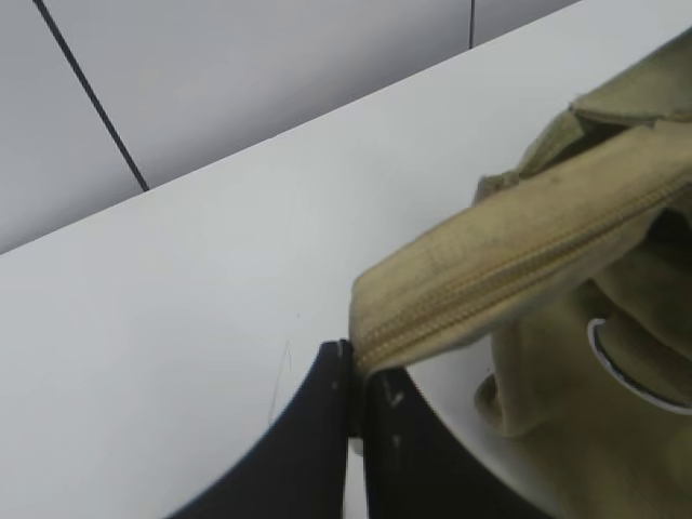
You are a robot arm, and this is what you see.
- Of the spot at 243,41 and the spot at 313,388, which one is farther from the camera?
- The spot at 243,41.
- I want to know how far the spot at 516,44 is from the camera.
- 52.9 cm.
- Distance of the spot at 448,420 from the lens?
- 29.9 cm.
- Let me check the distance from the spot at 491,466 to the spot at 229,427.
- 15.1 cm.
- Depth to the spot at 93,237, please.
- 45.4 cm.
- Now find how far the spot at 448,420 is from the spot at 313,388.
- 22.6 cm.
